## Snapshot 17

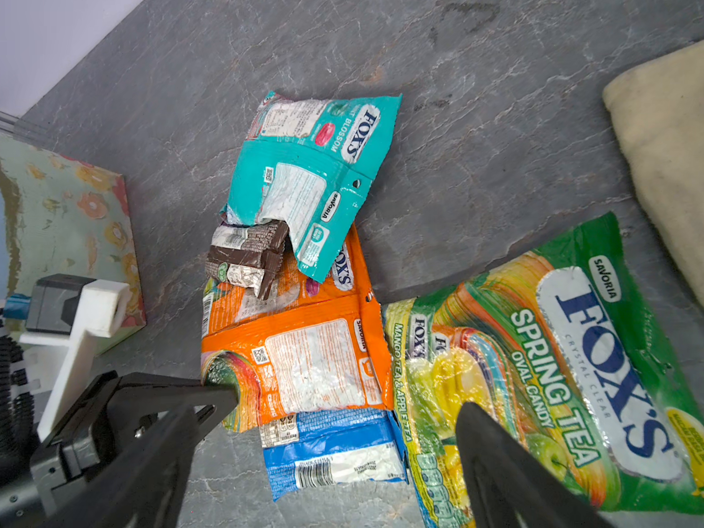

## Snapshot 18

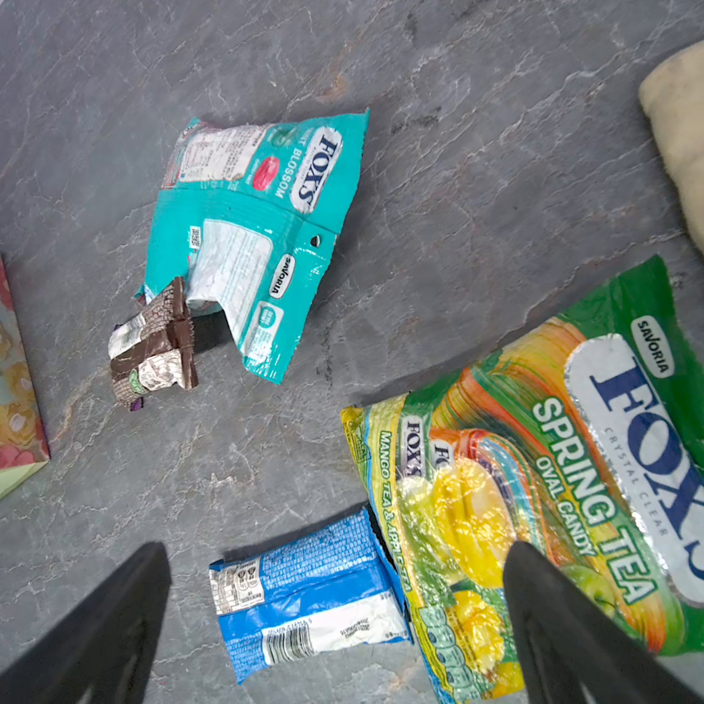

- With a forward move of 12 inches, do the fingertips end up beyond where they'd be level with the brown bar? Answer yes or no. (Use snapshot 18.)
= Yes.
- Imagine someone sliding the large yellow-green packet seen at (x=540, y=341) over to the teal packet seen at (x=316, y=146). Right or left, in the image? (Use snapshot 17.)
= left
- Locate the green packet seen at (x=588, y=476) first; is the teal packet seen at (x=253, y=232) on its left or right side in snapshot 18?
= left
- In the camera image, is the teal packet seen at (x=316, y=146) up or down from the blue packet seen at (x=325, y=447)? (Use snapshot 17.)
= up
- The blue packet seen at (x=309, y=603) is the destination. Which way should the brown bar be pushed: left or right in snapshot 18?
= right
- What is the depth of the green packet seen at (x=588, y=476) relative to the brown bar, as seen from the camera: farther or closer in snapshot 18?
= closer
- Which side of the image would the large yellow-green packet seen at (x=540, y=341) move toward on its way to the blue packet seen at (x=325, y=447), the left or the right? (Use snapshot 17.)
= left
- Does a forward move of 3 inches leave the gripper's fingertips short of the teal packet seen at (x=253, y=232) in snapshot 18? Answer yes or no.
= Yes.
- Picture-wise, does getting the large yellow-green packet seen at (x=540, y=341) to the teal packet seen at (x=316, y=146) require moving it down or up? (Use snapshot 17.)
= up
